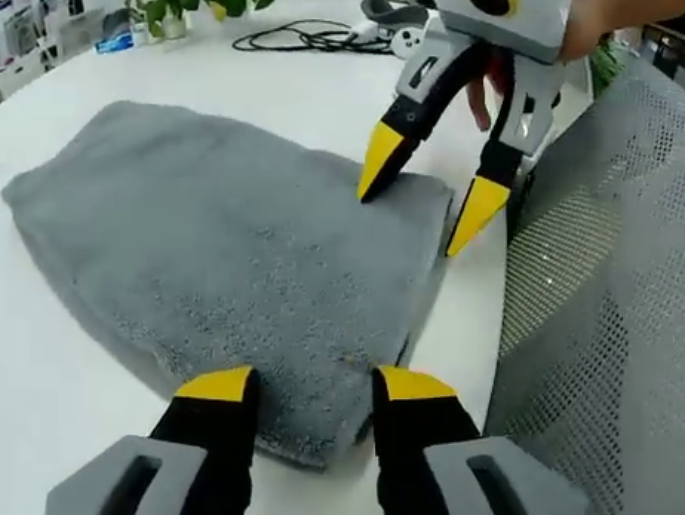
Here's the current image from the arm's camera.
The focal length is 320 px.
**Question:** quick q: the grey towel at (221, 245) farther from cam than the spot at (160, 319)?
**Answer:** Yes

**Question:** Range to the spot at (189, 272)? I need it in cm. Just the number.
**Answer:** 15.4

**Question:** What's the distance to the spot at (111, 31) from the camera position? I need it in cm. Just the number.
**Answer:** 49.5

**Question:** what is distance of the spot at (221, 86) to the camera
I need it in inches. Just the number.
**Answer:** 13.2

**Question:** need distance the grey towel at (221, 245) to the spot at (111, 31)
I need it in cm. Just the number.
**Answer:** 85.5

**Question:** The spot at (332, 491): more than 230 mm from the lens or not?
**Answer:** No

